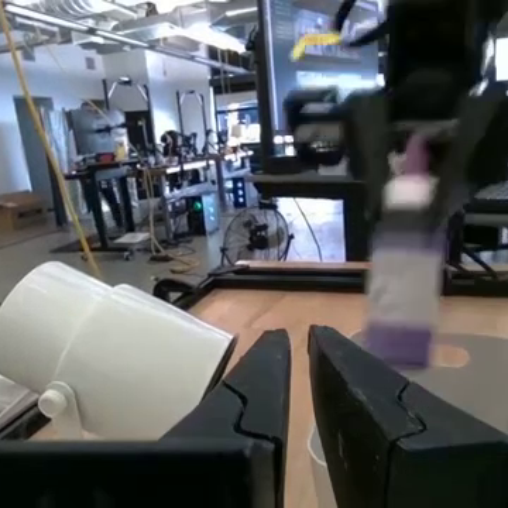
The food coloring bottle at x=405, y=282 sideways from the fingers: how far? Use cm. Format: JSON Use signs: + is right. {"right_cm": 6.3}
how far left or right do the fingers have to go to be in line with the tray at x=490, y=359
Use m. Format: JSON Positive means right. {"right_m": 0.188}
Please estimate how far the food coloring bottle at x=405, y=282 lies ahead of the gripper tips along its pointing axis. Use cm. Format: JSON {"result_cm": 10.4}
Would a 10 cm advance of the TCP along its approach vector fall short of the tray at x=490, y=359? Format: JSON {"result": true}
